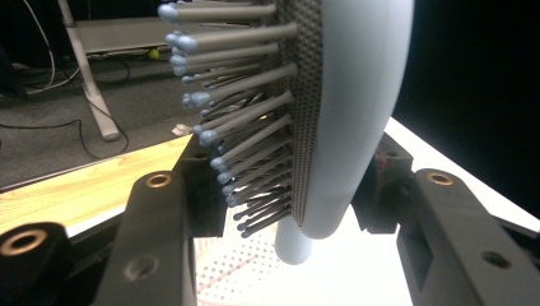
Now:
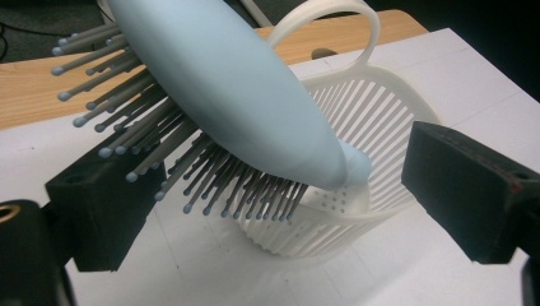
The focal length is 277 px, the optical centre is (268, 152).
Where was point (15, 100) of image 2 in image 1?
[12, 223]
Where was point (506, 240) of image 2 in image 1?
on the gripper
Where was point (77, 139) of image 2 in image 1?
hidden
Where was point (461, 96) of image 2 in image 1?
hidden
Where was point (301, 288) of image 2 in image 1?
out of view
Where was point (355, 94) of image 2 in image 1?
hidden
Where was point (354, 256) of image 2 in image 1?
out of view
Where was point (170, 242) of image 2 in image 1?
out of view
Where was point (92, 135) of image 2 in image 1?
hidden
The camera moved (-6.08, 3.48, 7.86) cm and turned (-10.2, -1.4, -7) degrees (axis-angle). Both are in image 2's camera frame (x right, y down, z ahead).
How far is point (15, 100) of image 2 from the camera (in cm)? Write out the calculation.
Match in image 1: (12, 223)
Lens distortion: small
Corrected for the turn = (12, 223) rotated by (10.2, 1.4, 7) degrees = (25, 142)
Parallax in y = 142 - 100 = 42 px
Pixels from centre = 142 - 152 = -10 px
Depth = (focal length · move down - pixels from centre · move ahead) / parallax = (277 · 3.48 - (-10) · 7.86) / 42 = (963.96 - (-78.6)) / 42 = 1042.56 / 42 = 24.8 cm
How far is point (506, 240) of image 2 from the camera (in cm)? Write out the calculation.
Match in image 1: it moves with the camera, so can't triangulate
Depth by eye ≈ 6.3 cm
